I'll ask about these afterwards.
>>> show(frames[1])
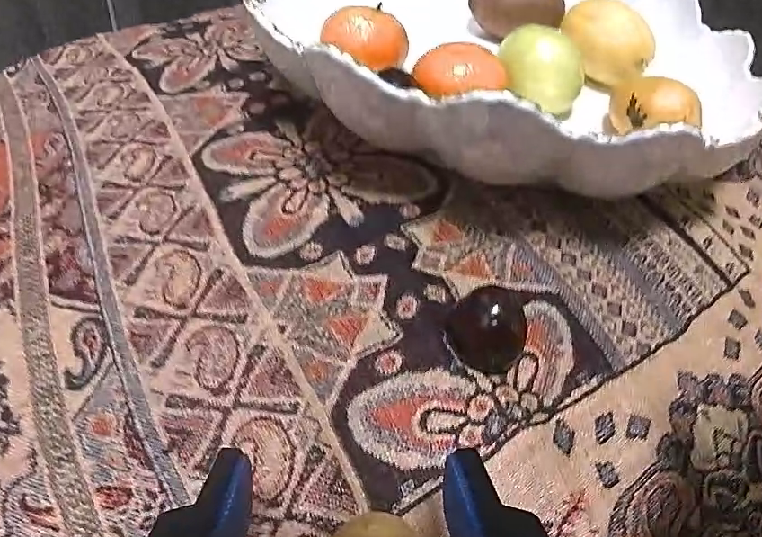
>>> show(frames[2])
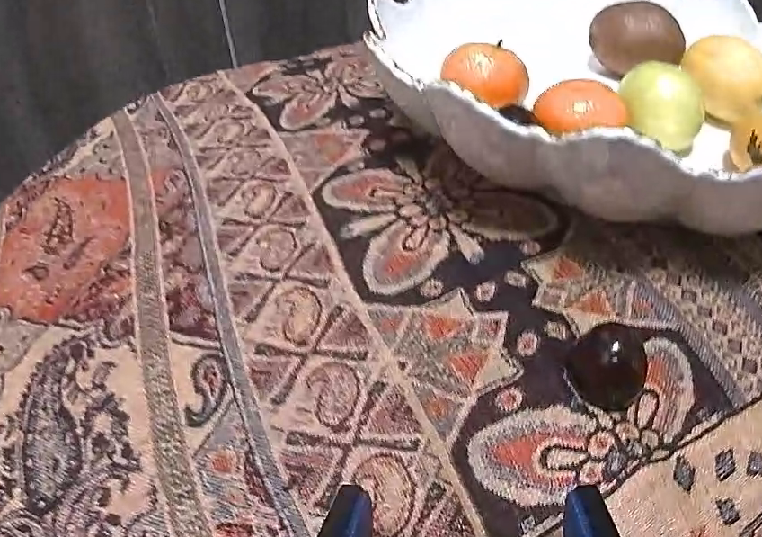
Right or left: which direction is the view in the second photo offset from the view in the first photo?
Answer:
left
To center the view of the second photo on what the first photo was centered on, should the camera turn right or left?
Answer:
right
